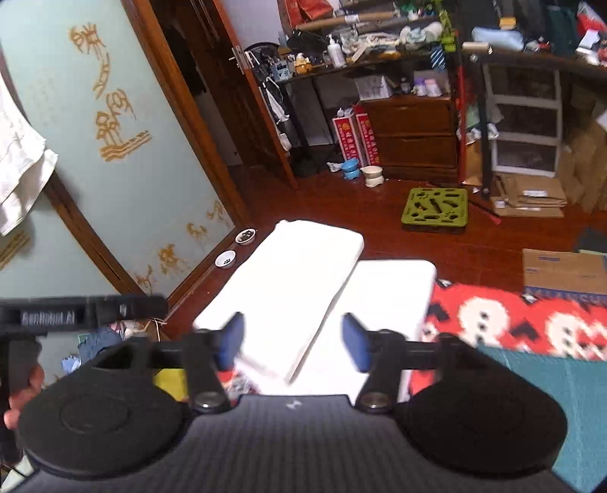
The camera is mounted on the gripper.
[INFO] real distance the spot at pixel 168,231 to the white garment at 304,296 (centimeters): 122
[INFO] estimated depth of the red patterned blanket at 512,322 (centimeters): 26
[INFO] depth to the spot at pixel 168,231 (centimeters): 136
